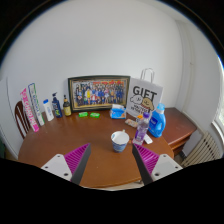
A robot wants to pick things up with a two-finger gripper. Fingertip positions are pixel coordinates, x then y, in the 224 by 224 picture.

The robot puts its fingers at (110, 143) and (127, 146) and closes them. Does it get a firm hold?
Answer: Yes

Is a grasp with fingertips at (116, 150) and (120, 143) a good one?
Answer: Yes

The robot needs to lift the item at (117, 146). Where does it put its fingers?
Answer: [[110, 145], [128, 146]]

